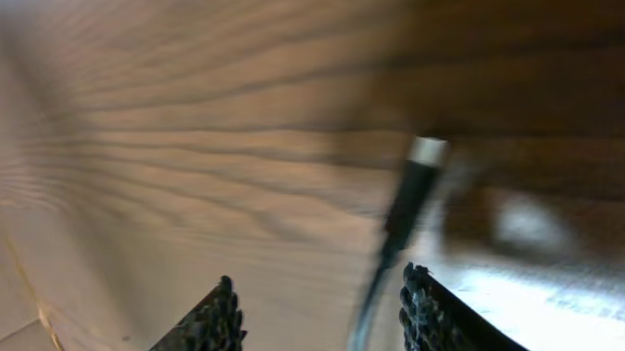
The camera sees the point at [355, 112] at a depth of 10.4 cm.
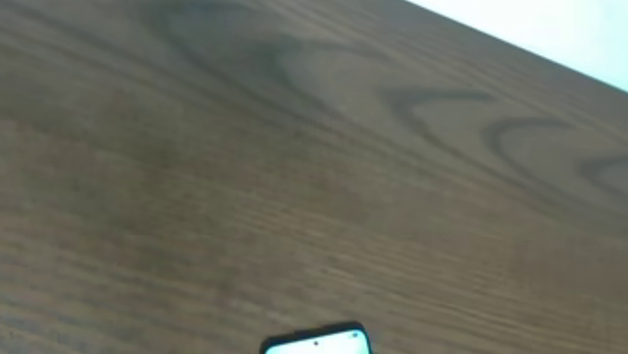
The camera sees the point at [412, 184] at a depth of 46.9 cm.
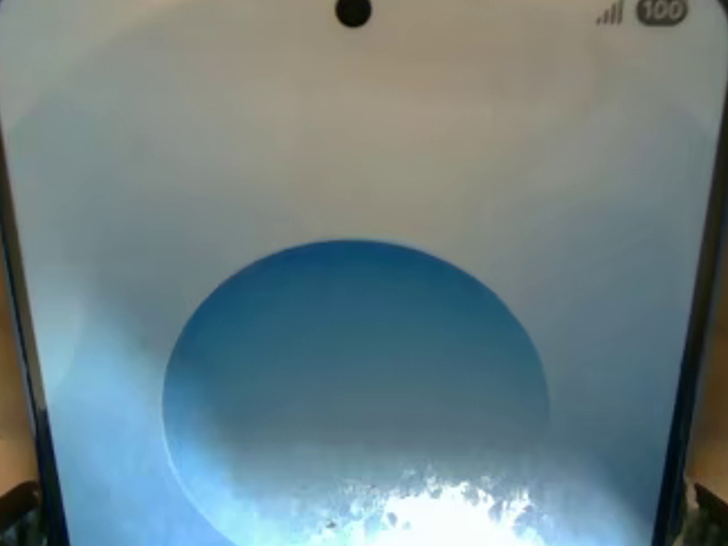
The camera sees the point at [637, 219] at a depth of 7.0 cm.
